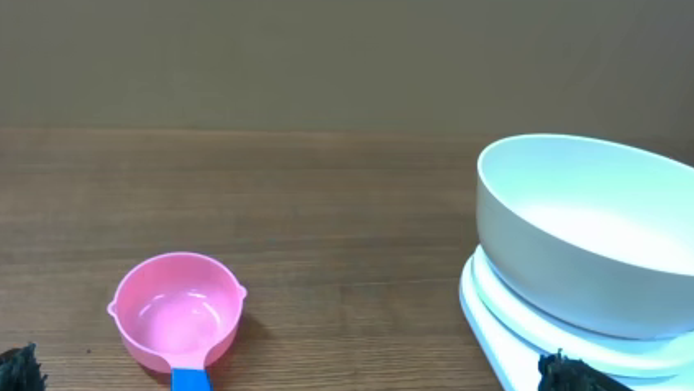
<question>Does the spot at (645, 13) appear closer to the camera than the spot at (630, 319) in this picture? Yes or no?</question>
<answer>No</answer>
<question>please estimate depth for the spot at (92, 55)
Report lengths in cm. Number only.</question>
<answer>54</answer>
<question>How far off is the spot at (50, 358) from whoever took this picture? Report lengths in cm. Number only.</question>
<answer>30</answer>
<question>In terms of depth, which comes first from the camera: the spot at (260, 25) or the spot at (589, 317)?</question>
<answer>spot at (589, 317)</answer>
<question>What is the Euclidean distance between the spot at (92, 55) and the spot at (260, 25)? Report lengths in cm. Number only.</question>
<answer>18</answer>
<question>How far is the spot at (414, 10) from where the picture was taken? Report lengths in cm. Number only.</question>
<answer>58</answer>
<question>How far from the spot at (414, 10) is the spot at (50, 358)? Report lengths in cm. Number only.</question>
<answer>48</answer>
